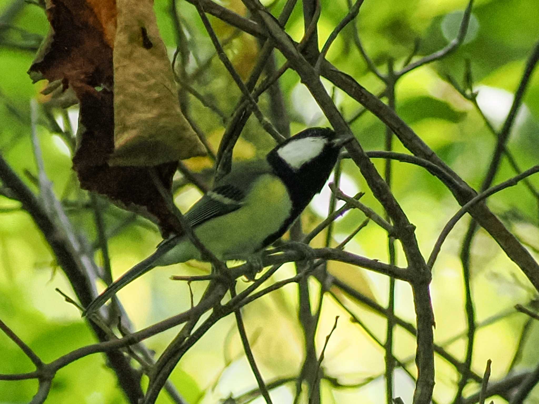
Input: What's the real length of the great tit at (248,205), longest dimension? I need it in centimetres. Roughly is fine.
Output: 13 centimetres
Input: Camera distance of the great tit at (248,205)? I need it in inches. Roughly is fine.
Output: 17 inches
